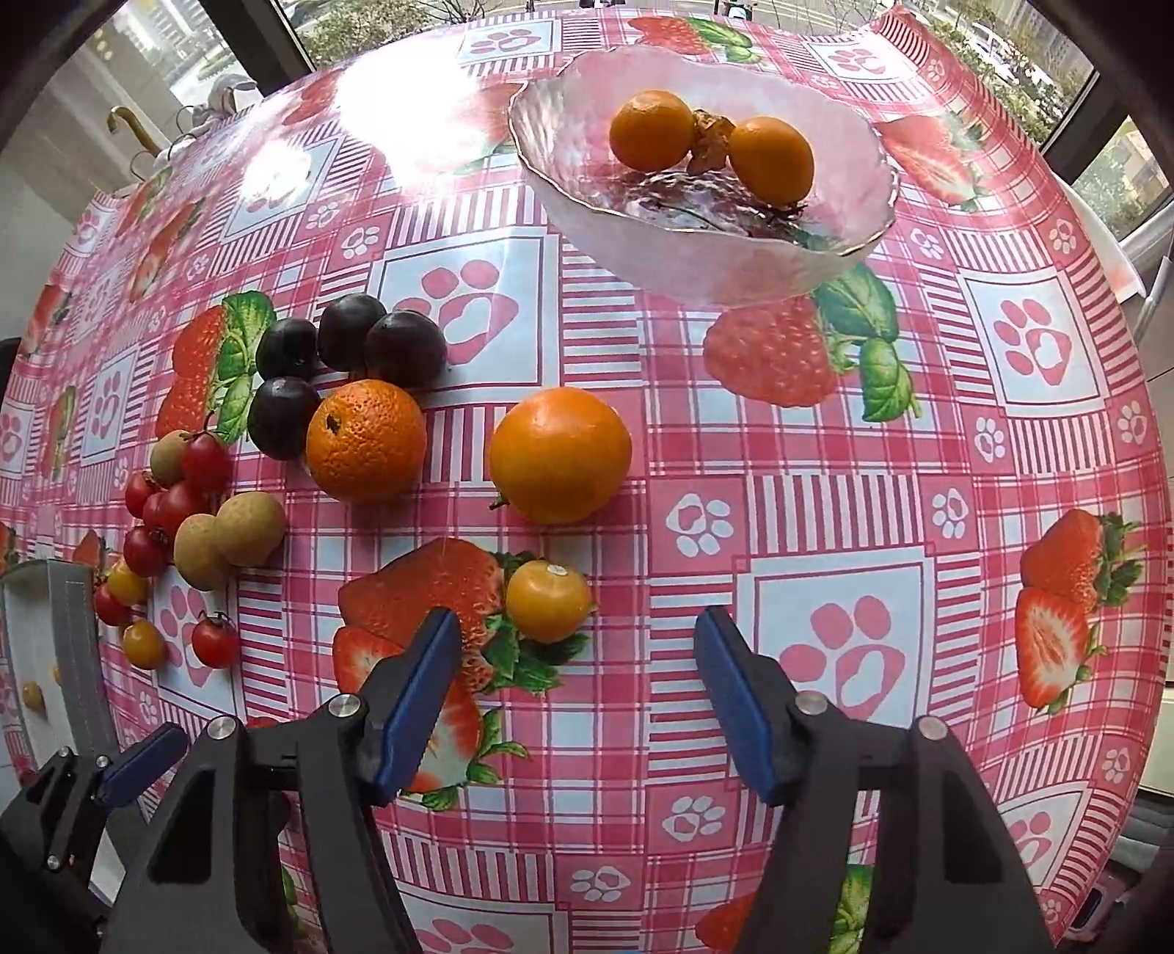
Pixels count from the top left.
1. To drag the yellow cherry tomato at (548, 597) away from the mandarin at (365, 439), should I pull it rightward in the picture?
yes
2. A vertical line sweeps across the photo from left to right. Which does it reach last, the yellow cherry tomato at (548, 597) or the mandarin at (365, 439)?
the yellow cherry tomato
